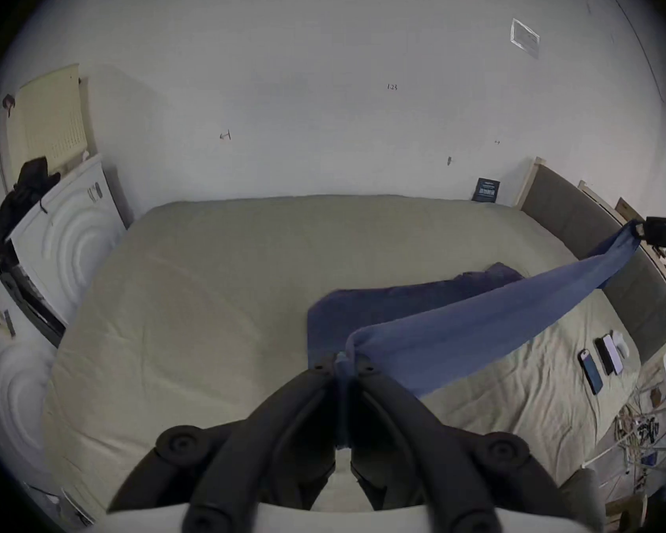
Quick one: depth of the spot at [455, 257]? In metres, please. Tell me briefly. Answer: It's roughly 0.625 m from the lens.
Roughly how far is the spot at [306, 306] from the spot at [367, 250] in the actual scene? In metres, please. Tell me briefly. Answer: About 0.255 m.
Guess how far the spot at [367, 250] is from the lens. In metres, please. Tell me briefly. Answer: 0.628 m.
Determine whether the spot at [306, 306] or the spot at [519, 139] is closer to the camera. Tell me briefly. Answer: the spot at [306, 306]
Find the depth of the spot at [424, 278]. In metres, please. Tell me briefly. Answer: Around 0.553 m.
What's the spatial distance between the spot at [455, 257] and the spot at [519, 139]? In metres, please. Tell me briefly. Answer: It's about 0.898 m.
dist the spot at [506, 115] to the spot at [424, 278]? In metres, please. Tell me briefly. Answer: approx 0.987 m
